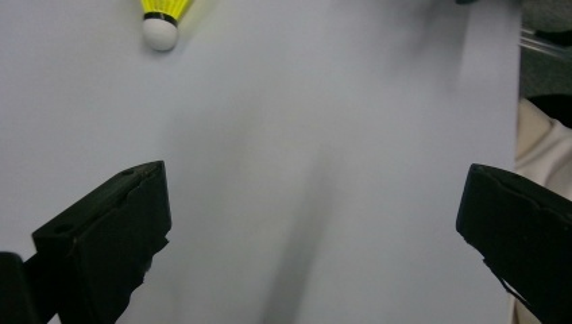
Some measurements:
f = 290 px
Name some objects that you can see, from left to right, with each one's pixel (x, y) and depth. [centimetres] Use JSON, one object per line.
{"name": "yellow shuttlecock", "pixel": [162, 18], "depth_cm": 23.0}
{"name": "beige cloth", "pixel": [544, 145], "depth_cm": 28.1}

